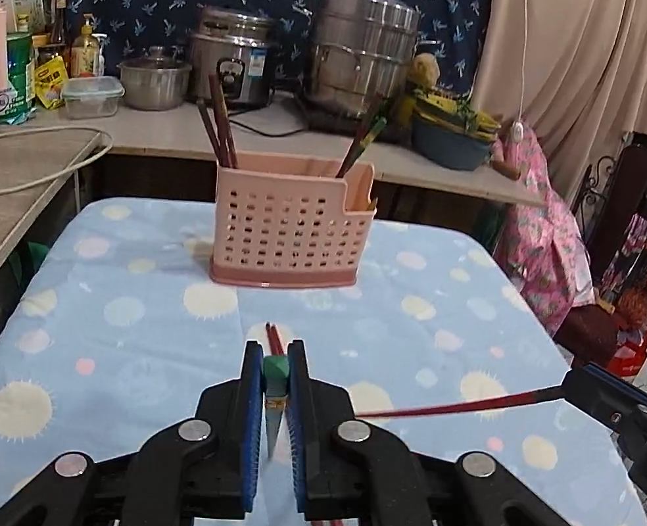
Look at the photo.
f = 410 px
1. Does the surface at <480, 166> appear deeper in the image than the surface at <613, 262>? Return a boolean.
false
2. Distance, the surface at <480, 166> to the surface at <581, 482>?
938 mm
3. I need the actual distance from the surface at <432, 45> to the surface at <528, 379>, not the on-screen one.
1141 mm
